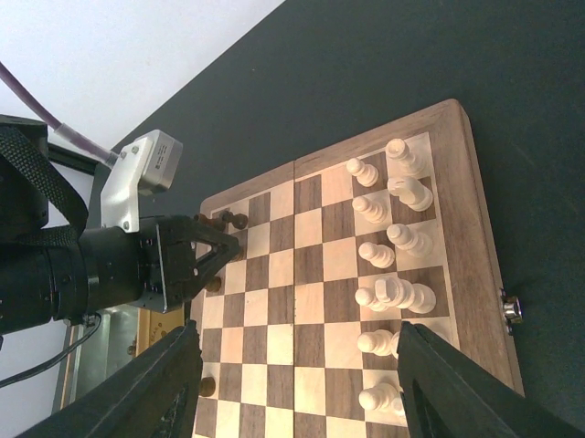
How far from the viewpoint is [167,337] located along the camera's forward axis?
0.269ft

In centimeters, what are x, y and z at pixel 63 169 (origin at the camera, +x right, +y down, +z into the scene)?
(-51.1, -11.5, 80.3)

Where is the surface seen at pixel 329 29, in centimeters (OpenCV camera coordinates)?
(4.4, -20.8, 38.7)

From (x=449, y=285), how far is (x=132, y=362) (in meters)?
0.191

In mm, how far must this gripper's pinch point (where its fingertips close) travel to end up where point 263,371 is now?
212

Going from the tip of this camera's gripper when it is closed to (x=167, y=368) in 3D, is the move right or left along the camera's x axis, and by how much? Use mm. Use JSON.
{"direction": "left", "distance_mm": 27}

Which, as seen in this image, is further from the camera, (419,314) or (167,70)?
(167,70)

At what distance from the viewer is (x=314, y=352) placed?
0.260 metres

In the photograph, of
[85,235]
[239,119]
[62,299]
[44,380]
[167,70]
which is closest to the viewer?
[62,299]

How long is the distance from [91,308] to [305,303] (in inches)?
5.85

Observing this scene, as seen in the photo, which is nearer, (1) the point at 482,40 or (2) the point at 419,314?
(2) the point at 419,314

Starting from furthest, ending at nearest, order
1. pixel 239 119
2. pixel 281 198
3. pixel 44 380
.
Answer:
1. pixel 44 380
2. pixel 239 119
3. pixel 281 198

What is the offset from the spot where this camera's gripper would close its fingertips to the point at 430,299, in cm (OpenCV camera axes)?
(8.1, 1.4, 11.5)

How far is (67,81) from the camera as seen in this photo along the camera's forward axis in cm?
62.6

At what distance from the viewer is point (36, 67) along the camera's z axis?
595mm

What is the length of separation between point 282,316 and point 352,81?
22.8 centimetres

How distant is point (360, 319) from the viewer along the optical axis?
243 millimetres

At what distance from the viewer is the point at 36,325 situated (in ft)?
0.684

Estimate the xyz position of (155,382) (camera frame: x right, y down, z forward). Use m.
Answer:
(-0.025, 0.031, 0.067)

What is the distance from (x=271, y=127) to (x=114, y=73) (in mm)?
383

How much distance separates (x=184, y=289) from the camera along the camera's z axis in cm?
25.4

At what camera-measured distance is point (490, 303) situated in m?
0.195

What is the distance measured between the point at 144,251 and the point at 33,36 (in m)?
0.511

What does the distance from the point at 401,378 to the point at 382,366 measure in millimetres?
145

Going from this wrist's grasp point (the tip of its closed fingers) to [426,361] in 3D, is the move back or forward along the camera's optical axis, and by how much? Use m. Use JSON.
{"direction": "back", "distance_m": 0.021}

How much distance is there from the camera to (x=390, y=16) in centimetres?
33.3

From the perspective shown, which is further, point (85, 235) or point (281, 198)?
point (281, 198)
